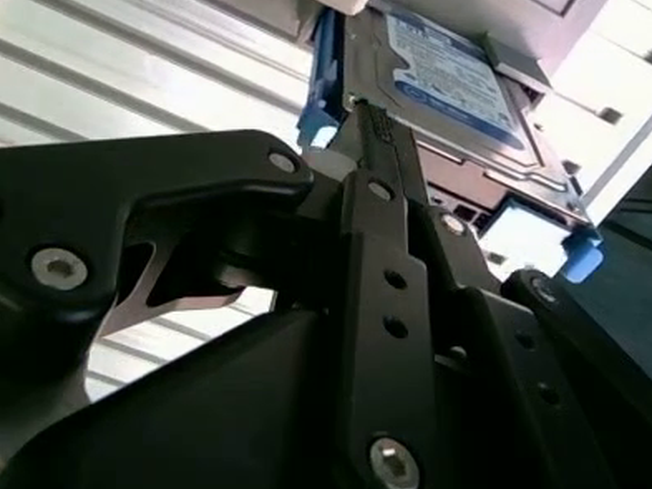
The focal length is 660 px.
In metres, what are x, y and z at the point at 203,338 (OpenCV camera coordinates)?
(-0.091, 0.069, 0.497)

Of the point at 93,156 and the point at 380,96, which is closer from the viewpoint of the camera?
the point at 93,156

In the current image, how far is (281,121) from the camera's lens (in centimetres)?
38.5

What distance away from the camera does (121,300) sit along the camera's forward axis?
0.326 feet

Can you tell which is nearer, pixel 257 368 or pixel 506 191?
pixel 257 368

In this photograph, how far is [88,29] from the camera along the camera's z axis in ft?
1.155

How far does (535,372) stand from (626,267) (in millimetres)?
1527

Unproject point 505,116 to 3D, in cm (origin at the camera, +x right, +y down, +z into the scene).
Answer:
(7.5, -5.4, 27.1)

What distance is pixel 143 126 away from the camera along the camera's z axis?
0.389 metres

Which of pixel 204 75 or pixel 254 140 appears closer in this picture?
pixel 254 140

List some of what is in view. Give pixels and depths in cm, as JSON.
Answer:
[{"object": "disk", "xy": [453, 85], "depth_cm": 27.0}]

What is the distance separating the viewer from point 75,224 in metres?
0.083

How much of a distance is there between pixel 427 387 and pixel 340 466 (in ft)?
0.061

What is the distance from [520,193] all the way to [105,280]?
0.177 metres

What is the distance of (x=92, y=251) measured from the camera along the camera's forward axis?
0.081 metres

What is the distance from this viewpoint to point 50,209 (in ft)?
0.273

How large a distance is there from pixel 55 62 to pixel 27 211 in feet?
1.055

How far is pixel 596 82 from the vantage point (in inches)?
14.34
